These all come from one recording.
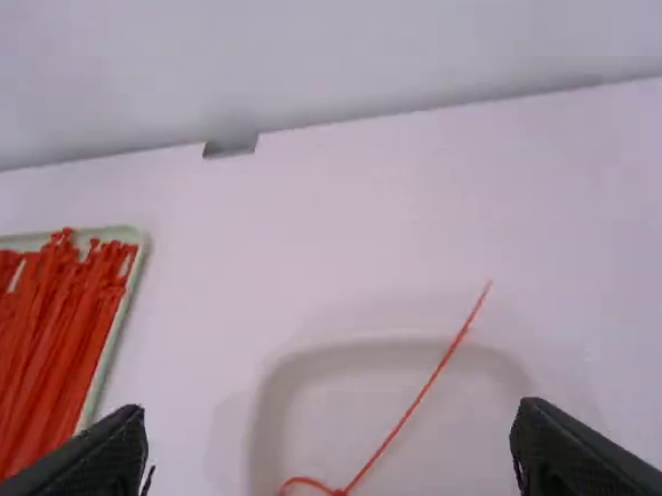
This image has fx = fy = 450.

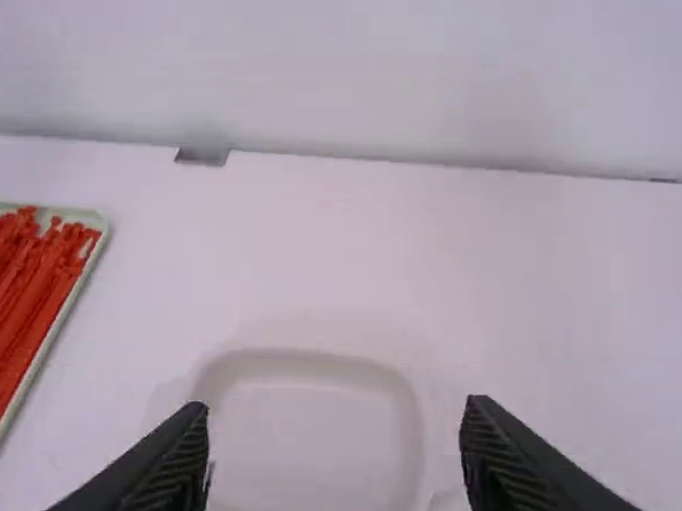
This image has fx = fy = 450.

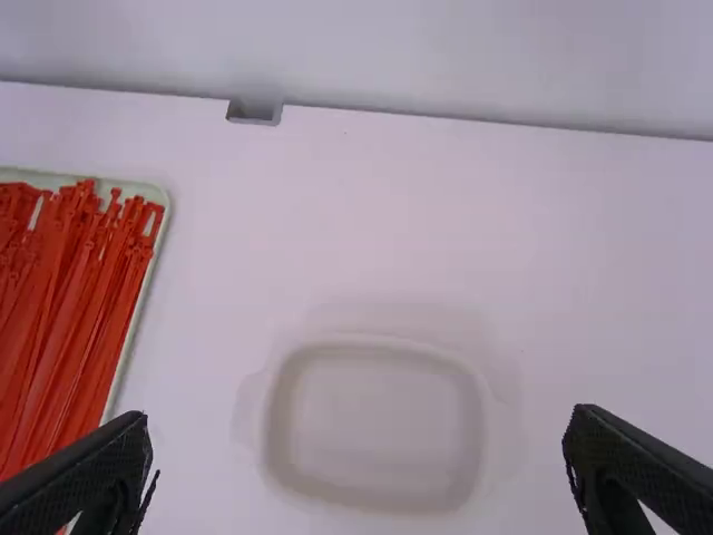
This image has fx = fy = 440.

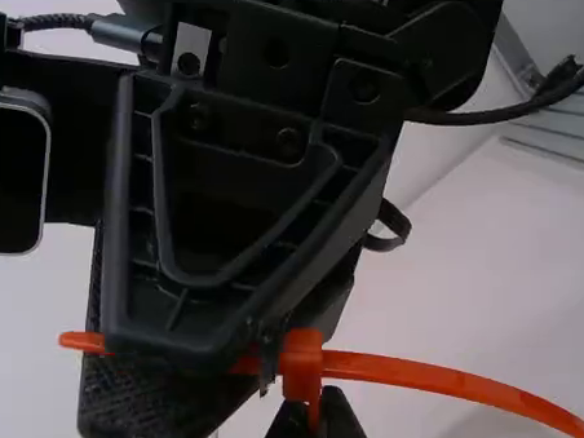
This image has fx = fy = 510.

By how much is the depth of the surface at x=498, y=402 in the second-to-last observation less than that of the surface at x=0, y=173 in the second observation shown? 0.140m.
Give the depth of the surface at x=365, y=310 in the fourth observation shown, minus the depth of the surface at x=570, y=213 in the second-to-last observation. 0.317m.
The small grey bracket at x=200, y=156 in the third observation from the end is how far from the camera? 0.579m.
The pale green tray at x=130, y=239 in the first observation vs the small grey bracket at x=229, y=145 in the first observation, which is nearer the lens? The pale green tray.
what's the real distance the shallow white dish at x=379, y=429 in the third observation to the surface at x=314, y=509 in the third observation 0.087m.
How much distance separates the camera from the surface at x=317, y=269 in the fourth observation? 0.094m.
